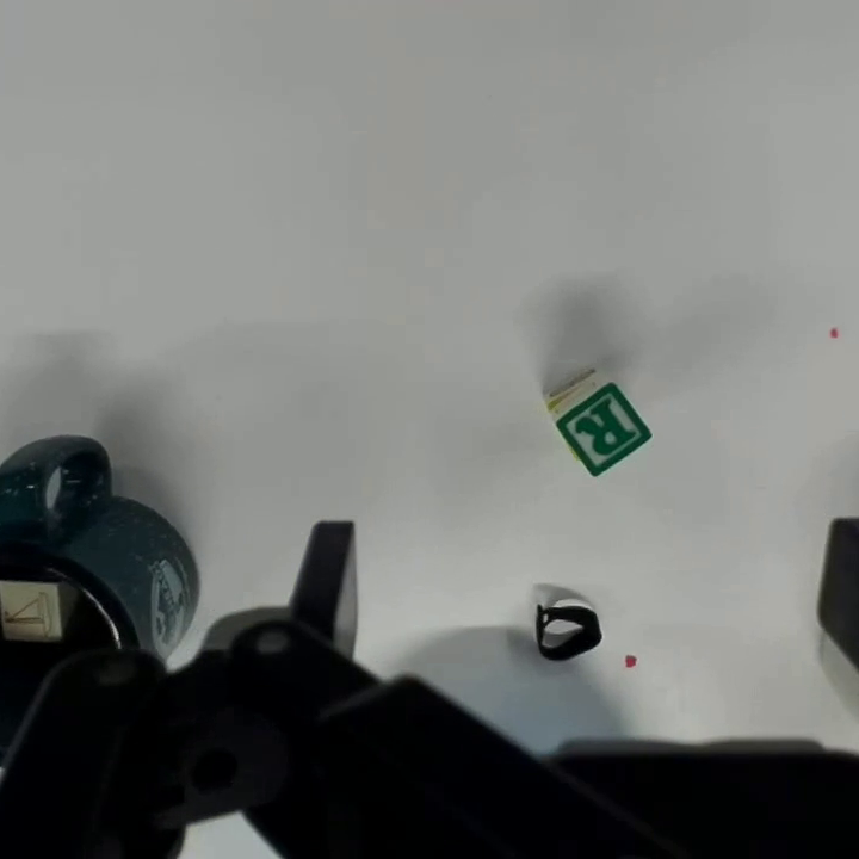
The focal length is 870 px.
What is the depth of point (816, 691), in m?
0.446
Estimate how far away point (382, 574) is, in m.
0.449
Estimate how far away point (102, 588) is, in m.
0.363
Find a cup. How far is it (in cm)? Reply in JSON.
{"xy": [133, 554], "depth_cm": 39.8}
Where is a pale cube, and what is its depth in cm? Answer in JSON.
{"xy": [32, 609], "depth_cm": 41.4}
